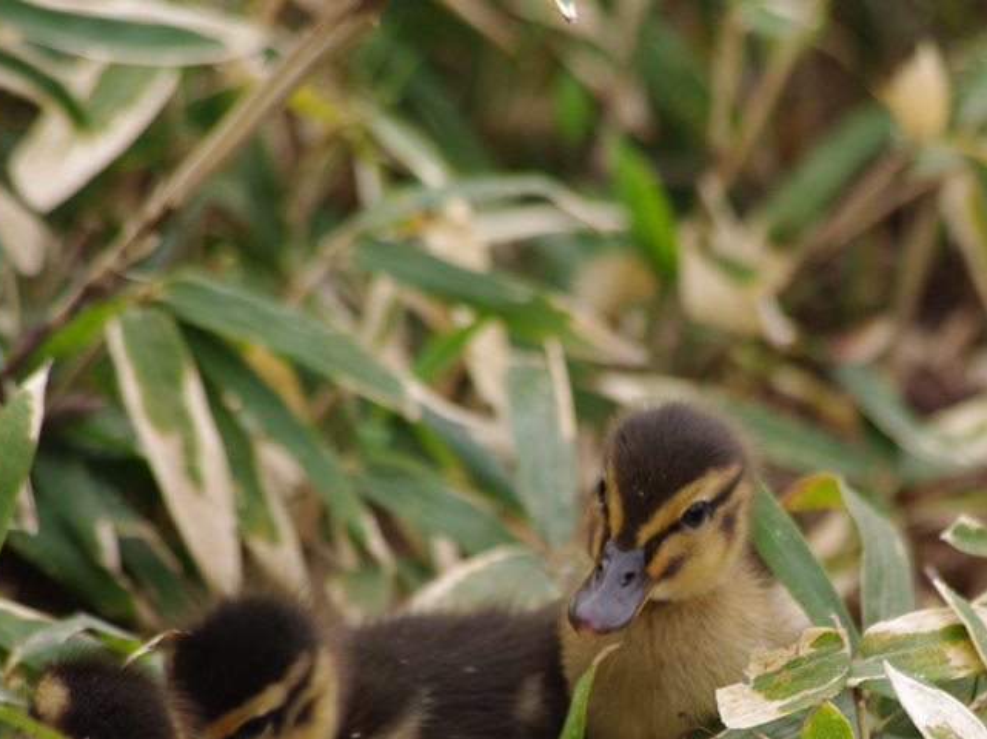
Which is closer: point (x=256, y=667), point (x=337, y=556)?
A: point (x=337, y=556)
B: point (x=256, y=667)
B
Depth to the narrow pointed leaf near (x=179, y=438), please.
A: 119.2 centimeters
B: 245.6 centimeters
C: 57.8 centimeters
C
Does point (x=120, y=450) fall at a range of less than 30 centimeters from the camera?
A: No
B: Yes
A
